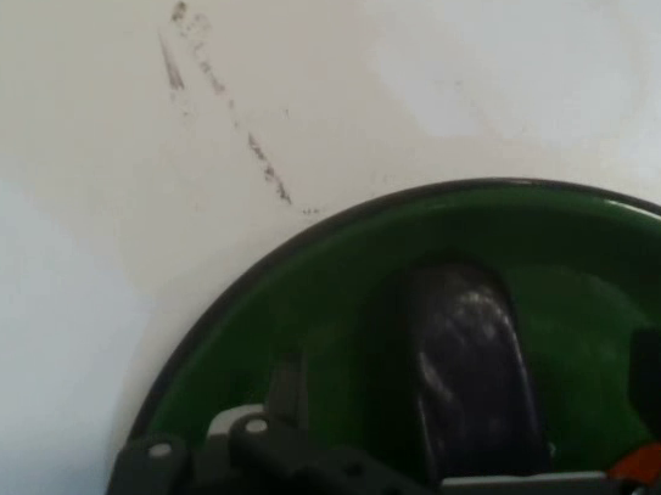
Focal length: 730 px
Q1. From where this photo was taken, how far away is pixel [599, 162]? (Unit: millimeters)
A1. About 238 mm.

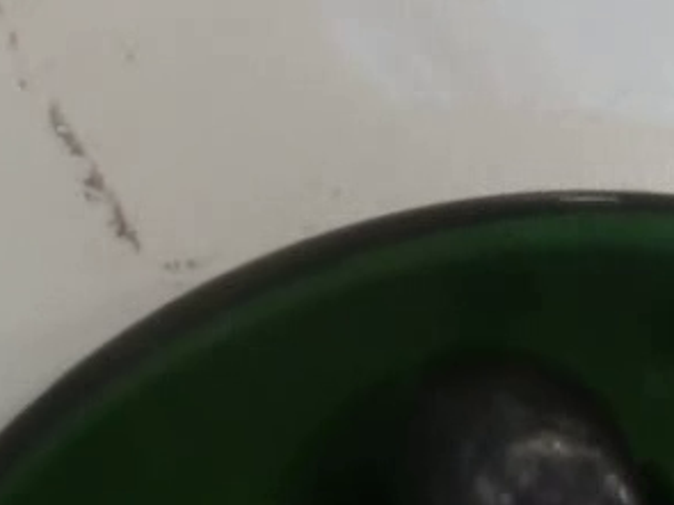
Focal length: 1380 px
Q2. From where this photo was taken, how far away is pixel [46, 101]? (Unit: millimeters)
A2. About 220 mm.

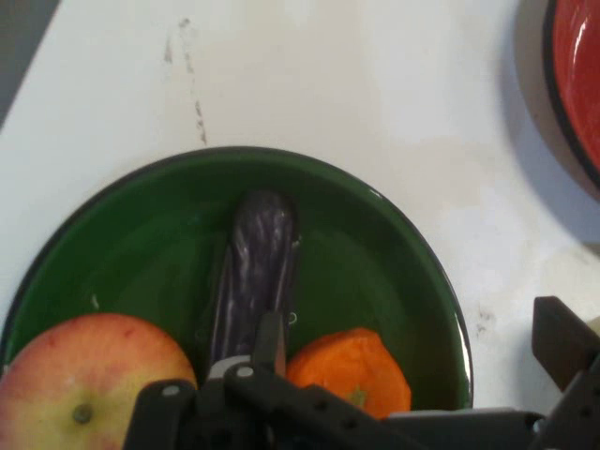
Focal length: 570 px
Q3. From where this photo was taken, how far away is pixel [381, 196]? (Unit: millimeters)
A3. About 291 mm.

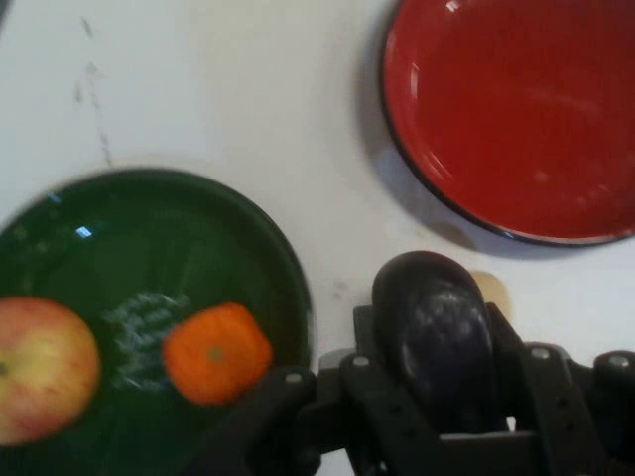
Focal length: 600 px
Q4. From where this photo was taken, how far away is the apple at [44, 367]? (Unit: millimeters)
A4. About 320 mm.

